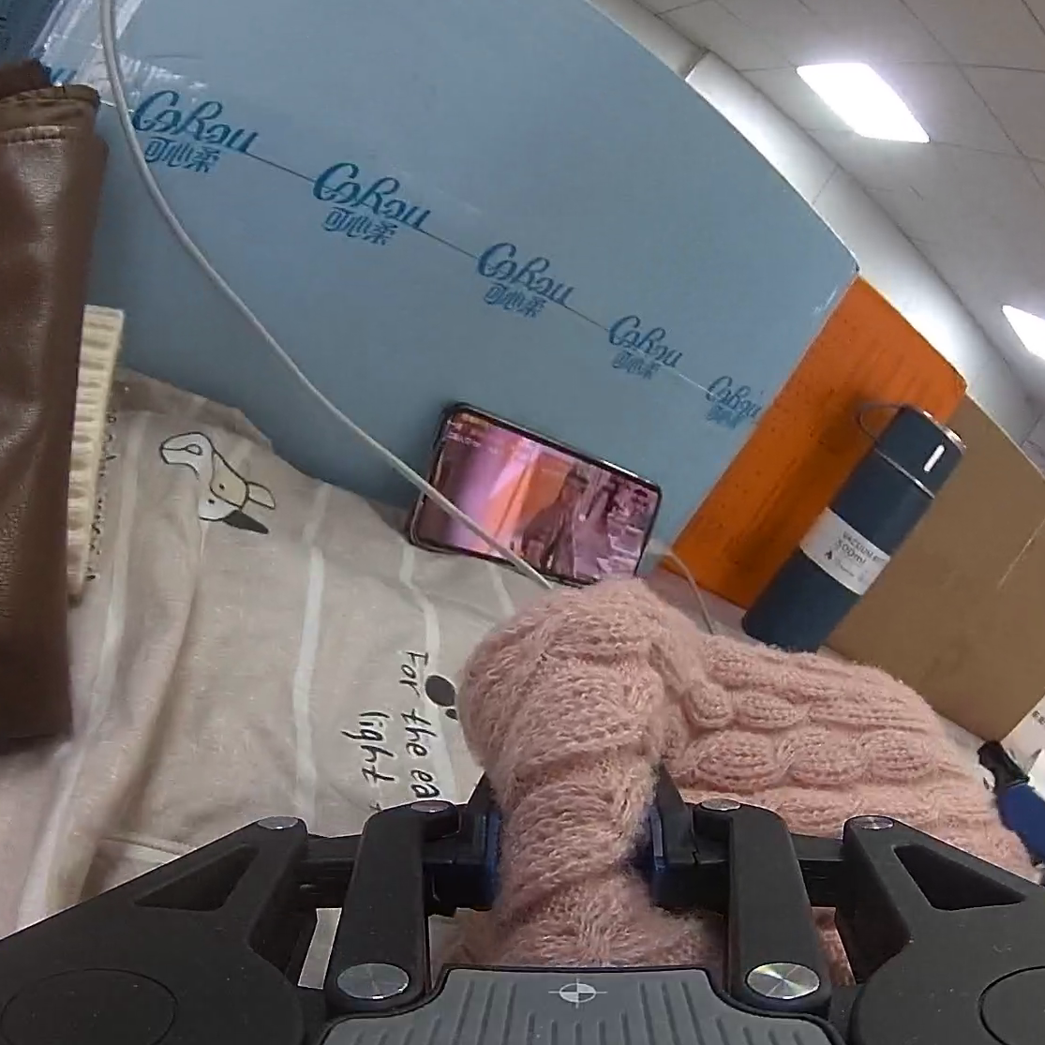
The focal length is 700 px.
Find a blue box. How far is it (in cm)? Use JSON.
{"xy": [439, 196], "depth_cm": 27.3}
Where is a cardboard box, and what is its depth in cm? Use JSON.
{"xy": [982, 599], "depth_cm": 67.2}
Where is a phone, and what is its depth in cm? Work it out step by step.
Pixel: (532, 515)
Edges: (519, 560), (557, 441)
Span in the image = √((557 − 519)² + (560 − 441)²) = 125 px
Physical span ≈ 7.0 cm
Depth = focal length × physical span / span in the image = 700 × 7.0 / 125 = 39.2 cm
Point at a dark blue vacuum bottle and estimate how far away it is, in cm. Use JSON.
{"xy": [851, 533], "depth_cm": 50.2}
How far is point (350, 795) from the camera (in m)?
0.181
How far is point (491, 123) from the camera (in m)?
0.260
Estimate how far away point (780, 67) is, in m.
2.959
